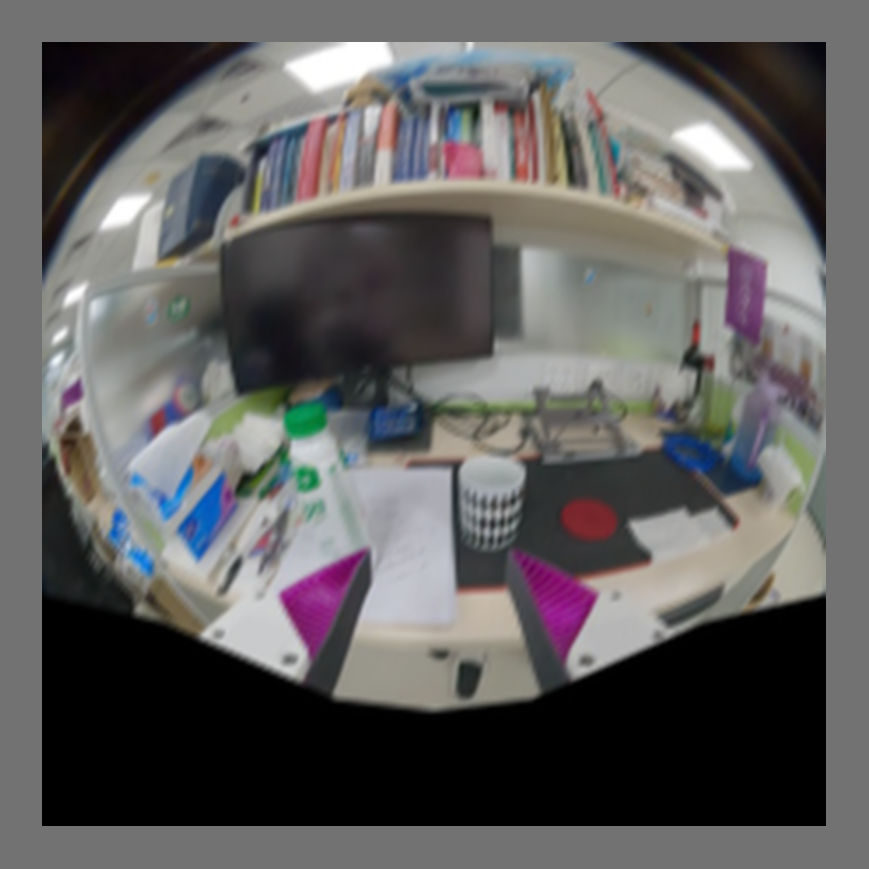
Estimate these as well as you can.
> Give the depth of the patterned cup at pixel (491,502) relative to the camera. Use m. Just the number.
0.330
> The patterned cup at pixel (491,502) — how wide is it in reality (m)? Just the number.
0.074
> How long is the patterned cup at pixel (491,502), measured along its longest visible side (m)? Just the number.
0.116
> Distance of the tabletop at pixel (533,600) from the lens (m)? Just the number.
0.096
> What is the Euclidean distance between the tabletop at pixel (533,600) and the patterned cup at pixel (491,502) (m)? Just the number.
0.236
